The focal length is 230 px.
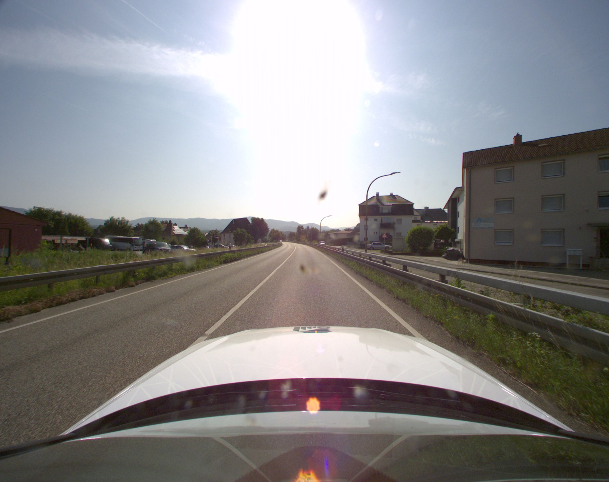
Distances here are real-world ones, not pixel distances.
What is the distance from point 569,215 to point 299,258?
21.0 m

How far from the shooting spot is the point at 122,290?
777 centimetres

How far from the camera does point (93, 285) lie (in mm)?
7252

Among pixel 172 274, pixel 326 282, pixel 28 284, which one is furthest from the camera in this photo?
pixel 172 274

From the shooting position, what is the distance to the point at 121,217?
2237 inches

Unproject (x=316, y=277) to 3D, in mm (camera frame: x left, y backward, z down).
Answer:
(-327, -9476, 1569)

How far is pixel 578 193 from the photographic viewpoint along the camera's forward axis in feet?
55.5

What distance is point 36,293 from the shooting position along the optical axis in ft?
19.1

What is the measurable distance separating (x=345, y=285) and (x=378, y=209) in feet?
166

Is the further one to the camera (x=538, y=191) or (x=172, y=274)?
(x=538, y=191)

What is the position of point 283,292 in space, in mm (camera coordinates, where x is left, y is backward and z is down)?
(775, -6886, 1563)

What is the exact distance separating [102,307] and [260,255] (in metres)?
19.4

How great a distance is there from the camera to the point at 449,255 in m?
23.9

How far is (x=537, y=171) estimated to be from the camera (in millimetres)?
18146

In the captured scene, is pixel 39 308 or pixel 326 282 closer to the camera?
pixel 39 308

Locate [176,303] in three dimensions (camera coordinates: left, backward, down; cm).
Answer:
(341, -586, 162)

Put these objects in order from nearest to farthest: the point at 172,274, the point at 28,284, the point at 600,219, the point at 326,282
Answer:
the point at 28,284
the point at 326,282
the point at 172,274
the point at 600,219

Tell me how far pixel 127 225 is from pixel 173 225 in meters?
19.5

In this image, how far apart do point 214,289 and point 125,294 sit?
2642mm

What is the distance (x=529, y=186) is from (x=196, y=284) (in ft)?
81.6

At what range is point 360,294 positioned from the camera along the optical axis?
6424 mm

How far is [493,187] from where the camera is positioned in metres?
19.7

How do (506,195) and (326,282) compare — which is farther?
(506,195)
